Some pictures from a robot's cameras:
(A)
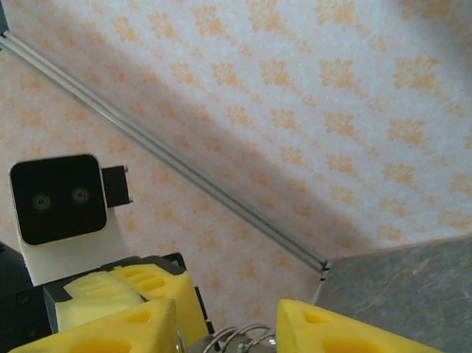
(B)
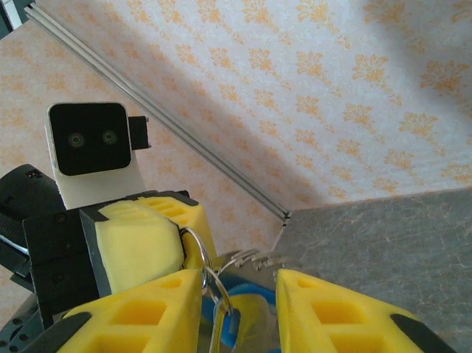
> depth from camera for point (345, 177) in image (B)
66.8 cm
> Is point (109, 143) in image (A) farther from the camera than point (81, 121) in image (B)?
Yes
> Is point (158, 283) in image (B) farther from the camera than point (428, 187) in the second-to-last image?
No
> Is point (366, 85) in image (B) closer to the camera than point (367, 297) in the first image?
Yes
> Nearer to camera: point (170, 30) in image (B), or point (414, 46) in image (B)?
Point (414, 46) in image (B)
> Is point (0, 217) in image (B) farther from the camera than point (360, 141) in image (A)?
No
